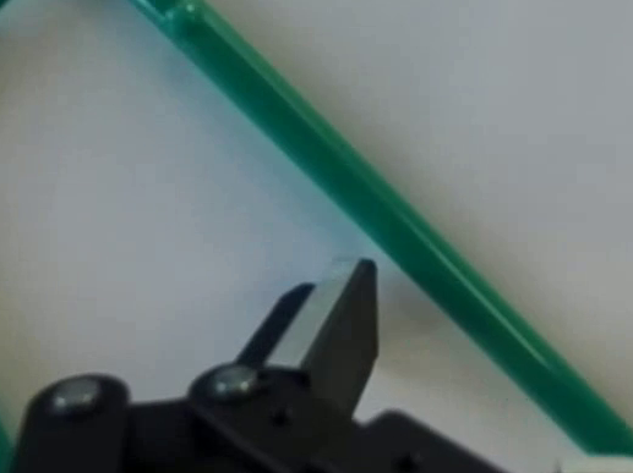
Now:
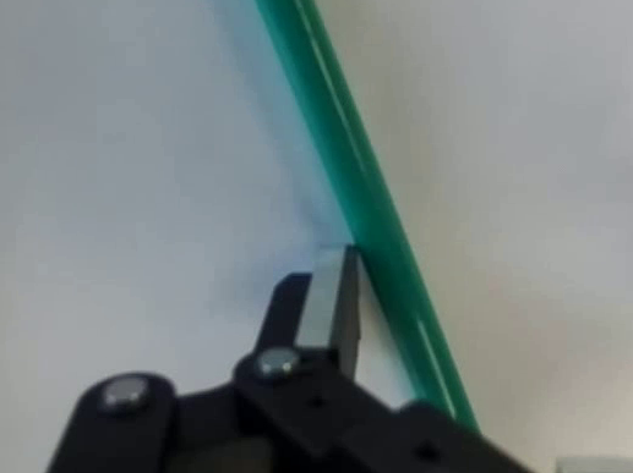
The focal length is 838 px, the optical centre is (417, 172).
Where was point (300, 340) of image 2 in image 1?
on the gripper
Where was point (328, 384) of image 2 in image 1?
on the gripper
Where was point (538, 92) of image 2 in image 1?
out of view
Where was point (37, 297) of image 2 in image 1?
out of view
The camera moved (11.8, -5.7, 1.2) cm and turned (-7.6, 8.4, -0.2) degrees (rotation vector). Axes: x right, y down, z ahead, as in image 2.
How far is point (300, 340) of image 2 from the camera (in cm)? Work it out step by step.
Same point in image 1: it moves with the camera, so can't triangulate
Estimated depth: about 12.2 cm
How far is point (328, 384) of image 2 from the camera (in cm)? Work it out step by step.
Same point in image 1: it moves with the camera, so can't triangulate
Estimated depth: about 11.0 cm
